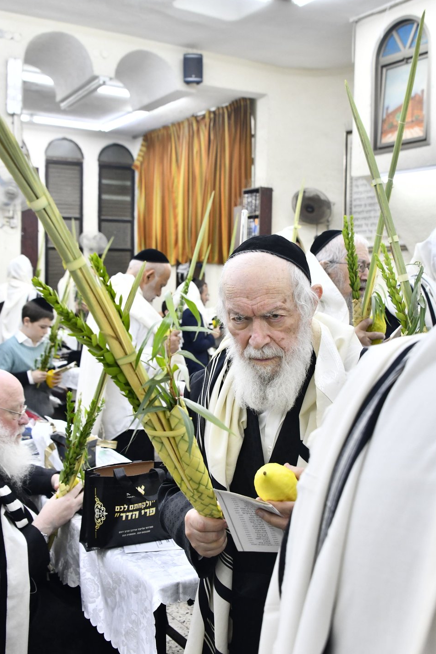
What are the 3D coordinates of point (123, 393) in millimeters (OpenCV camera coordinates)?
(-169, 119, 1168)

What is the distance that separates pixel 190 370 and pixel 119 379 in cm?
427

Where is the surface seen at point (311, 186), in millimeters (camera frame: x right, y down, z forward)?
(1318, -1984, 9050)

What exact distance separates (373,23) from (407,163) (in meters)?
1.63

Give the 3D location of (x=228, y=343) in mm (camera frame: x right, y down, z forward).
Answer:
(27, 45, 1723)

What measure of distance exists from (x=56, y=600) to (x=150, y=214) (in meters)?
10.3

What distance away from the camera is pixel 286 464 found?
1328 millimetres

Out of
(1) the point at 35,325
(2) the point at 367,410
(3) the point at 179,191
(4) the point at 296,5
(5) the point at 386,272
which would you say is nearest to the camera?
(2) the point at 367,410

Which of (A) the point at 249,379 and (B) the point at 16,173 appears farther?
(A) the point at 249,379

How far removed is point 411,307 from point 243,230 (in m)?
2.43

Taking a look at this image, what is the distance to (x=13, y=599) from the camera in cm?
205

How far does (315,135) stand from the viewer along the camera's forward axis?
29.8ft

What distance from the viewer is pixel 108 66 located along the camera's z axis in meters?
7.88

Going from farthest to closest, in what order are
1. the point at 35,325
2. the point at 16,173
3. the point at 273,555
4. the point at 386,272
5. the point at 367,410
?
1. the point at 35,325
2. the point at 386,272
3. the point at 273,555
4. the point at 16,173
5. the point at 367,410

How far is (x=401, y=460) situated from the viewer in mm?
653

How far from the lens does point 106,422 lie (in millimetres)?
3958

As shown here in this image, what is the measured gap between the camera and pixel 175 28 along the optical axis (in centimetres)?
754

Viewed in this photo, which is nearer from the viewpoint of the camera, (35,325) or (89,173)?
(35,325)

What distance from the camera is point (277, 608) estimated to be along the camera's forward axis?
0.78 metres

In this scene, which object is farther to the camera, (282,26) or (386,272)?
(282,26)

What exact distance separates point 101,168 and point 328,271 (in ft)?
34.3

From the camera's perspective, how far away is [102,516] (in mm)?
2123

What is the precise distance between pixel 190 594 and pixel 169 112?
32.3 feet
